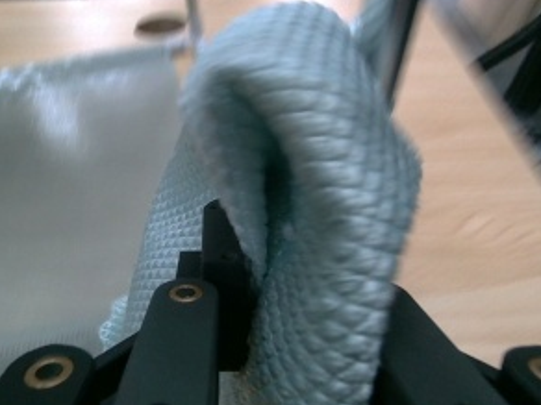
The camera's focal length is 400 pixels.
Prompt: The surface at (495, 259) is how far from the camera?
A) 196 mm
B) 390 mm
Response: A

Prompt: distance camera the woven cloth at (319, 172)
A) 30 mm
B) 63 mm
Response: B

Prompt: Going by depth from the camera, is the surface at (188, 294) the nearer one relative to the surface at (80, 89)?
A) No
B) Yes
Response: B

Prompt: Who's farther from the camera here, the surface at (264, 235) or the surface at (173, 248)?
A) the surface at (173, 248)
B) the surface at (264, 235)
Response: A

